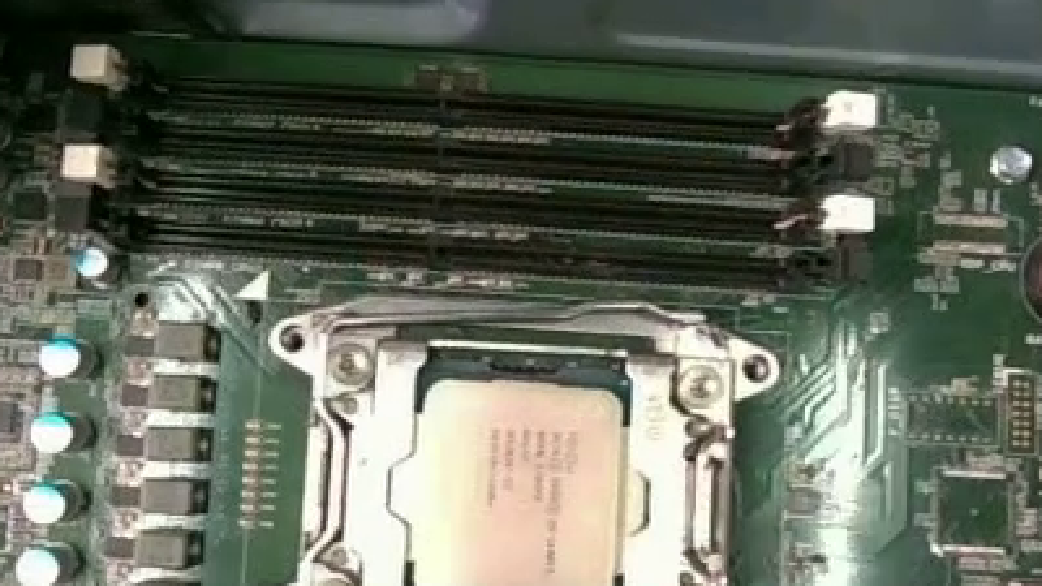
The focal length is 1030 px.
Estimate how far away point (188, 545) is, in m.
0.202
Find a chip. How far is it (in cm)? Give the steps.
Location: (517, 496)
Edges: (410, 494), (621, 494)
Size in the image = 621 - 410 = 211 px
Physical size ~ 4.1 cm
Distance = focal length * physical size / size in the image = 1030 * 4.1 / 211 = 20.0 cm
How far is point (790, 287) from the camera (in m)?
0.210
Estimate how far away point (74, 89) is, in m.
0.202
